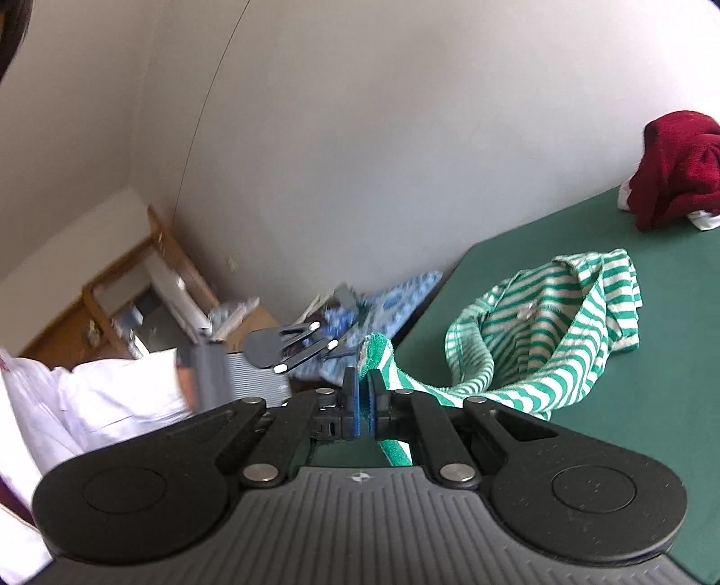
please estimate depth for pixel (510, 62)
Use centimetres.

52.4 centimetres.

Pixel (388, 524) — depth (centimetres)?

4.6 centimetres.

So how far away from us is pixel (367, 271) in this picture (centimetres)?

119.7 centimetres.

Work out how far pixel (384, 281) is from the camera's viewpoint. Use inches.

46.5 inches.

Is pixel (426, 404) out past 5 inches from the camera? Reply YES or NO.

NO.

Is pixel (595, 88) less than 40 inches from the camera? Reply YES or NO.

YES.

